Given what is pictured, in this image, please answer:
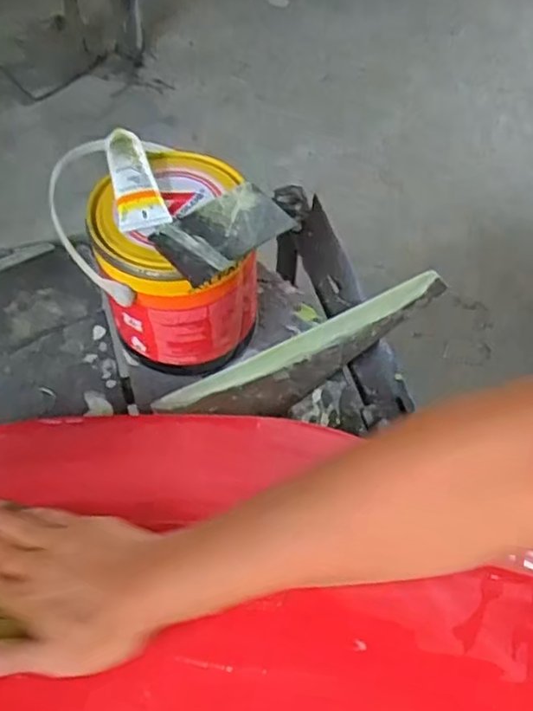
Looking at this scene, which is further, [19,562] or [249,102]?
[249,102]

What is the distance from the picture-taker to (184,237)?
0.591 meters

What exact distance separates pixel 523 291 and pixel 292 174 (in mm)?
712

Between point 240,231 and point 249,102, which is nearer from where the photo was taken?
point 240,231

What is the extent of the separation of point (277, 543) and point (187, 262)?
0.282 m

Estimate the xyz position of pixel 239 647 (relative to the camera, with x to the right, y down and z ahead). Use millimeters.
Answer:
(-19, 206, 466)

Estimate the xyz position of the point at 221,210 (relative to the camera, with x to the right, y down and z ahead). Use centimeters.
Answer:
(-4.0, -12.7, 60.7)

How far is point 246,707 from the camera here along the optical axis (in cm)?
44.4

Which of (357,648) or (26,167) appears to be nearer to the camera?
(357,648)

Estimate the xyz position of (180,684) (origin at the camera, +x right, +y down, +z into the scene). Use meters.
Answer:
(-0.058, 0.223, 0.448)

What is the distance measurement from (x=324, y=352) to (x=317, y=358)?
11 millimetres

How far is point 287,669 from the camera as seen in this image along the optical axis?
459mm

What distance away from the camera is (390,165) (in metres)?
1.848

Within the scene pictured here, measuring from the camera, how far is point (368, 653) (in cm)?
46.4

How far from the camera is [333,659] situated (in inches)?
18.20

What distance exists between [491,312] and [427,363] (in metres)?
0.254

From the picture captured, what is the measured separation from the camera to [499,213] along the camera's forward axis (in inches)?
71.04

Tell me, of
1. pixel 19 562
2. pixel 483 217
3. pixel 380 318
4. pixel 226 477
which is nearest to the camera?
pixel 19 562

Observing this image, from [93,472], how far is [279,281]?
31.8cm

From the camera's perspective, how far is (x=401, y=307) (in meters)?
0.749

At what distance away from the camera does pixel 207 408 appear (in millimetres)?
691

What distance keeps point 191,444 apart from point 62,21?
6.316ft

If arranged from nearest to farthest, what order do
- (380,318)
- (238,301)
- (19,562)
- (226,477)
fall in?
(19,562)
(226,477)
(238,301)
(380,318)
